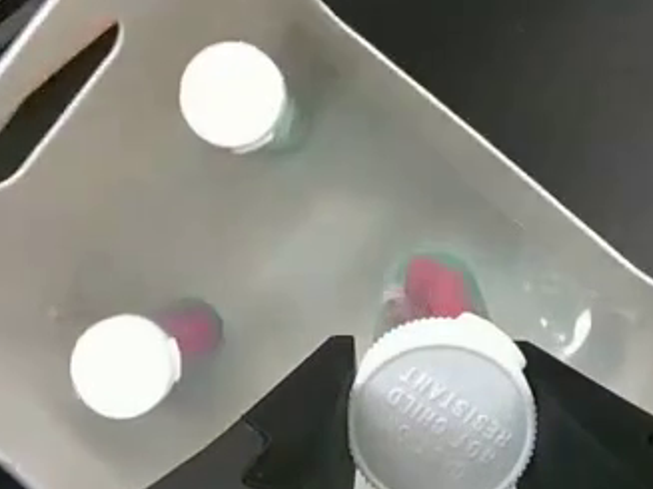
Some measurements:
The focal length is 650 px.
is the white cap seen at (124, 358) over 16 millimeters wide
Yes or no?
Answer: Yes
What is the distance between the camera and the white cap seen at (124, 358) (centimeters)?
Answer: 17.7 centimeters from the camera.
